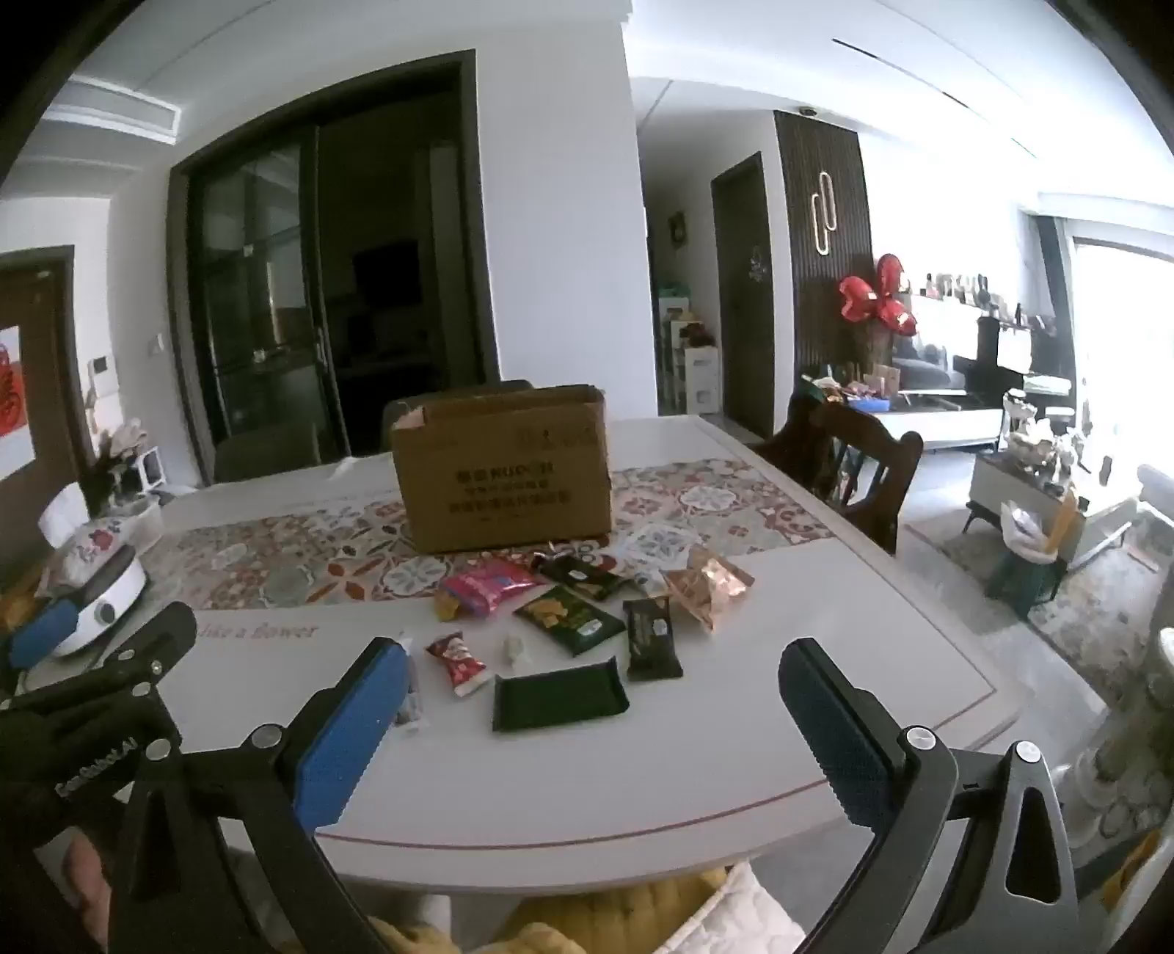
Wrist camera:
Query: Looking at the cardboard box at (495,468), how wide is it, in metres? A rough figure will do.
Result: 0.23 metres
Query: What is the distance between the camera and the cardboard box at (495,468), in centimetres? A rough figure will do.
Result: 46 centimetres
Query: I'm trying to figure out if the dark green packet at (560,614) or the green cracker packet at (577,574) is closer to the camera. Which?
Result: the dark green packet
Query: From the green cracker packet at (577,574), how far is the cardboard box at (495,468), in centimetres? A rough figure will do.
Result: 14 centimetres
